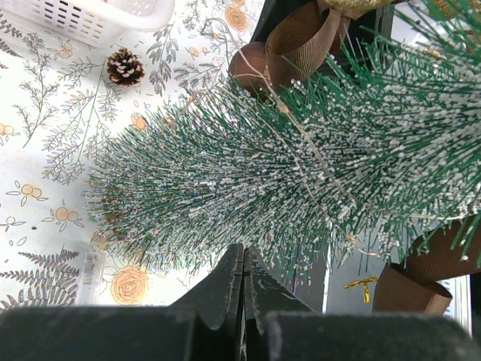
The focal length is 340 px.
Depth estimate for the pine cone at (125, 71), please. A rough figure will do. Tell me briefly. Along the camera's viewing axis, the pine cone at (125, 71) is 0.36 meters out.
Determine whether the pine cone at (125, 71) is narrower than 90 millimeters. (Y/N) Y.
